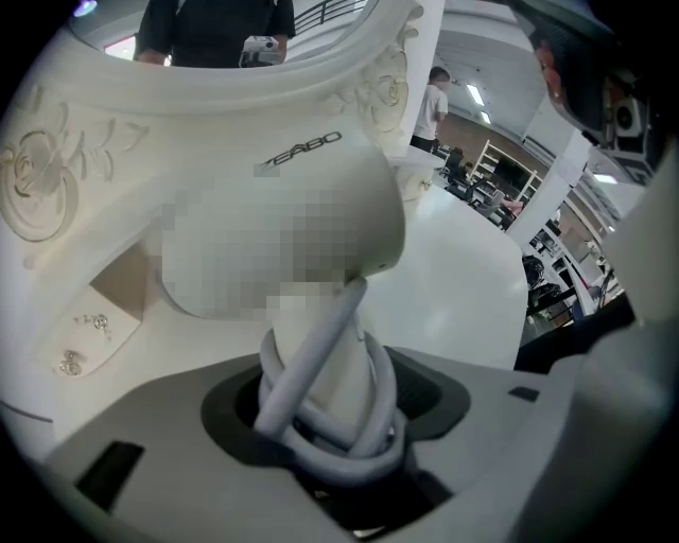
**Question:** The spot at pixel 433,207 — depth? Answer in a sentence.
**Answer:** The z-distance from the camera to the spot at pixel 433,207 is 30.8 cm.

**Question:** The barrel located at 318,202 is how far from the camera? Answer in a sentence.
**Answer:** The camera depth at the barrel located at 318,202 is 6.0 cm.

**Question:** At what distance from the camera does the spot at pixel 271,231 appear? Answer in a sentence.
**Answer:** The camera depth at the spot at pixel 271,231 is 6.3 cm.

**Question:** what is distance of the spot at pixel 463,268 to the camera
Answer in a sentence.
**Answer:** The distance between the camera and the spot at pixel 463,268 comes out to 20.1 cm.

**Question:** Depth difference? the spot at pixel 396,278 vs. the spot at pixel 248,273. Answer in a sentence.
**Answer:** The spot at pixel 396,278 sits deeper in the scene than the spot at pixel 248,273, by 10.5 cm.

**Question:** Measure the straight-line distance from the barrel located at 318,202 to the spot at pixel 237,251. Answer in a sentence.
**Answer:** The distance separating the barrel located at 318,202 and the spot at pixel 237,251 is roughly 4.2 cm.

**Question:** How far away does the spot at pixel 318,313 sit from the point where this was shot? Answer in a sentence.
**Answer:** The picture puts the spot at pixel 318,313 at a depth of 7.5 cm.

**Question:** What's the 3D distance the spot at pixel 271,231 to the spot at pixel 463,268? Answer in a sentence.
**Answer:** The estimated distance from the spot at pixel 463,268 to the spot at pixel 271,231 is 25.1 cm.

